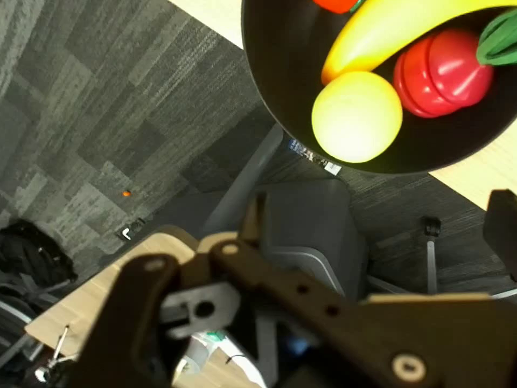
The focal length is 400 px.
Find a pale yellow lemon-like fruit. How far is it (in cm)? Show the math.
Pixel: (356, 117)
Endpoints: (323, 150), (390, 83)
Apparent size = sqrt((390 - 323)**2 + (150 - 83)**2) = 95 px
True size ~ 6.4 cm
Depth = focal length * true size / apparent size = 400 * 6.4 / 95 = 26.9 cm
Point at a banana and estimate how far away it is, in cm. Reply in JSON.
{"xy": [396, 30], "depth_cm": 24.4}
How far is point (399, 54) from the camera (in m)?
0.29
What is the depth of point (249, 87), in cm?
123.7
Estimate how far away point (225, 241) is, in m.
0.11
